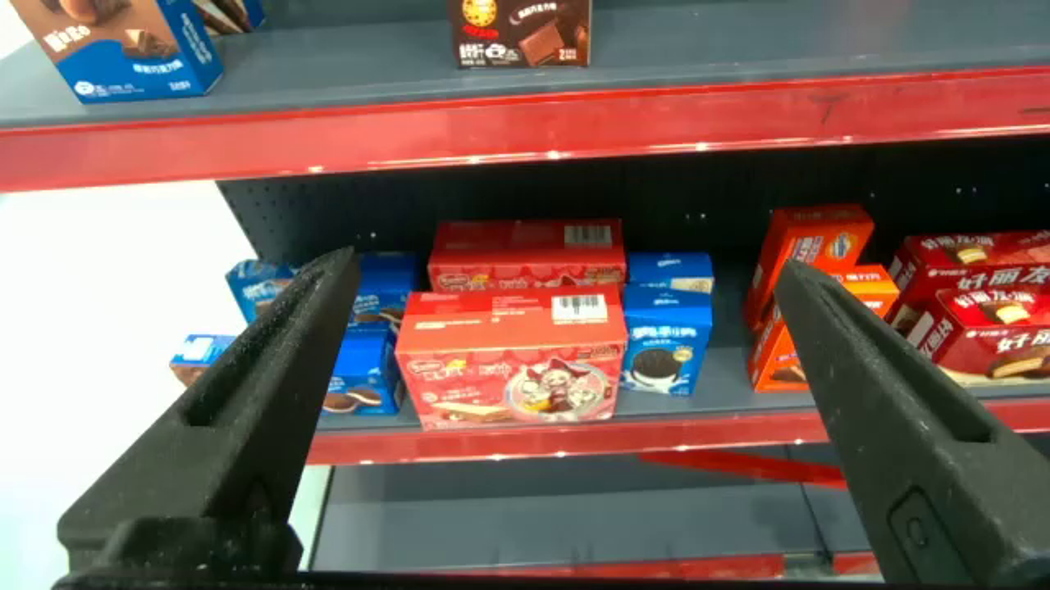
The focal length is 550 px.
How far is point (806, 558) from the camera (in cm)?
91.5
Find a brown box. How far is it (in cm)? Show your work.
Pixel: (512, 33)
Edges: (453, 33), (589, 33)
Size in pixels = 589 − 453 = 136 px
True size ≈ 8.6 cm
Depth = focal length × true size ÷ size in pixels = 550 × 8.6 ÷ 136 = 34.8 cm
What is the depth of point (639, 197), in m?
0.753
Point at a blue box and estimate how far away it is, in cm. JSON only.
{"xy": [668, 313], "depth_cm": 59.2}
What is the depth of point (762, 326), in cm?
69.4
